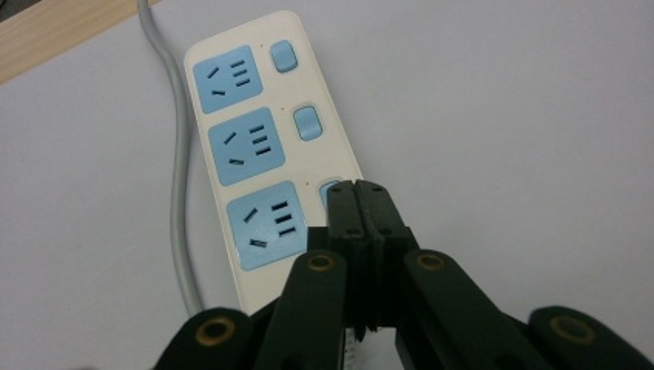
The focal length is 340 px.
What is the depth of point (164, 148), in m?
0.209
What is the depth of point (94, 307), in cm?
18.6
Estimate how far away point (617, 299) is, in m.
0.152
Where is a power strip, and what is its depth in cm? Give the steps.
Location: (275, 145)
Opposite edges: (210, 176), (347, 142)
Size in the image = sqrt((347 - 210)**2 + (176 - 142)**2) = 141 px
True size ~ 6.9 cm
Depth = focal length * true size / size in the image = 340 * 6.9 / 141 = 16.6 cm
